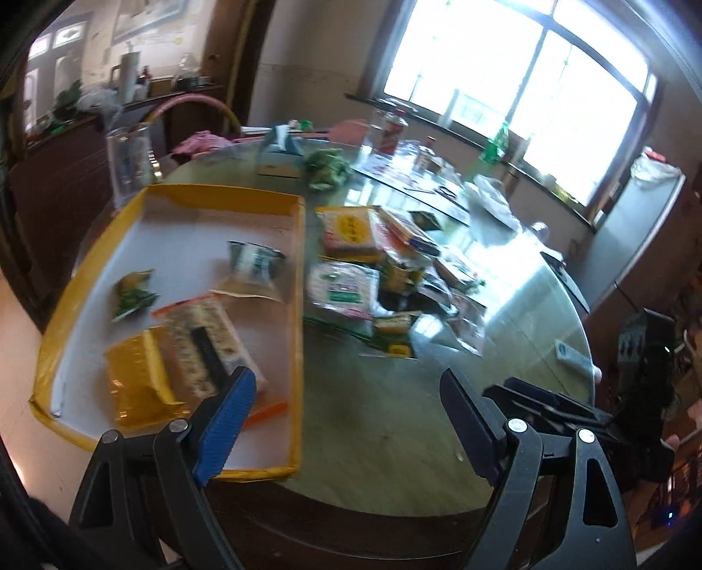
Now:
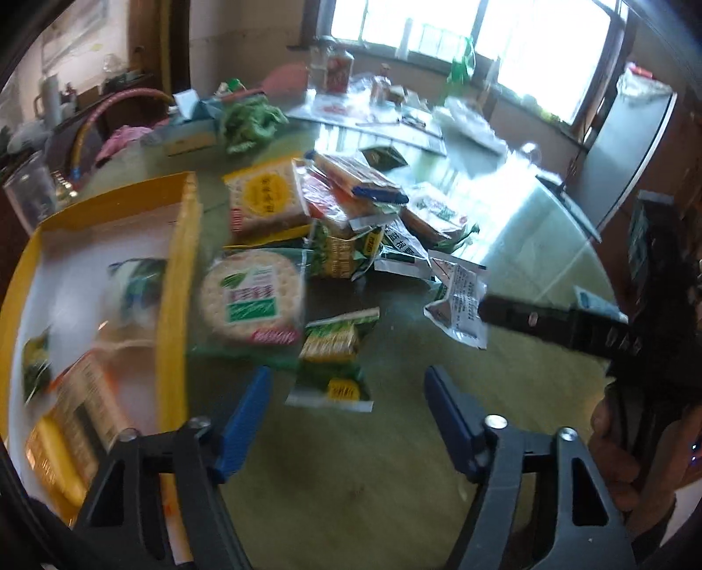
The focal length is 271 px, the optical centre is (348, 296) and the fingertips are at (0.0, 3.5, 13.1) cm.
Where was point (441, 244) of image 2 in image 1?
[458, 286]
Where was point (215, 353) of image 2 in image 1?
[311, 318]
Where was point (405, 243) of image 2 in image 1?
[435, 281]
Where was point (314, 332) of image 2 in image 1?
[381, 318]
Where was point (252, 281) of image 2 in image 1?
[344, 281]
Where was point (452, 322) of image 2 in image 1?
[460, 335]
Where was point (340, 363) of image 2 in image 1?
[400, 333]
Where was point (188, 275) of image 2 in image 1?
[302, 267]
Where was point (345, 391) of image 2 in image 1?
[400, 351]
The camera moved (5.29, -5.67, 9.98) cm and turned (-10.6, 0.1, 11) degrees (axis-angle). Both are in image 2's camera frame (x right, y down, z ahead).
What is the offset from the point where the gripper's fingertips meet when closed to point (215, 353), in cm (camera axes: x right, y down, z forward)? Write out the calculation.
Match in image 1: (311, 318)
Lens distortion: too large to triangulate
Estimated depth ≈ 15.3 cm
Right of the camera ≈ -8.3 cm
Down from the camera ≈ 3.6 cm
Offset = (right, down, depth) − fingertips = (-8.3, 3.6, 15.3) − (0.0, 3.5, 13.1) = (-8.3, 0.1, 2.2) cm
Would closing now pinch that exact spot? no
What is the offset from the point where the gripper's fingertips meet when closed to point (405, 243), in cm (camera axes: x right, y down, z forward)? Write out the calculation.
Match in image 1: (435, 281)
Lens distortion: small
Corrected for the turn = (435, 281) rotated by (10.6, -0.1, -11) degrees = (428, 213)
Disparity in y = 213 − 243 = -30 px
Pixels from centre = 213 − 296 = -83 px
Depth = (focal length × move down − pixels from centre × move ahead) / disparity = (271 × (-5.67) − (-83) × 9.98) / (-30) = (-1536.57 − (-828.34)) / (-30) = -708.23 / (-30) = 23.6 cm
Right of the camera ≈ 5.1 cm
Down from the camera ≈ -4.8 cm
Offset = (right, down, depth) − fingertips = (5.1, -4.8, 23.6) − (0.0, 3.5, 13.1) = (5.1, -8.3, 10.5) cm
Would closing now pinch that exact spot? no
